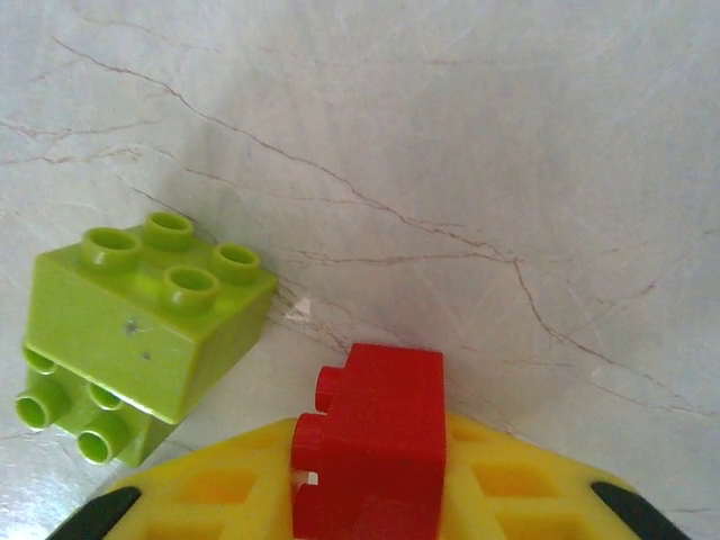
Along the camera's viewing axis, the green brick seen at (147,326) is 7.1 centimetres out.
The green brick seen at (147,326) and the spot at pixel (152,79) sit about 5.3 centimetres from each other.
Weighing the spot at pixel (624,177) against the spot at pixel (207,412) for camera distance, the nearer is the spot at pixel (624,177).
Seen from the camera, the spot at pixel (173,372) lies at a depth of 7.2 centimetres.
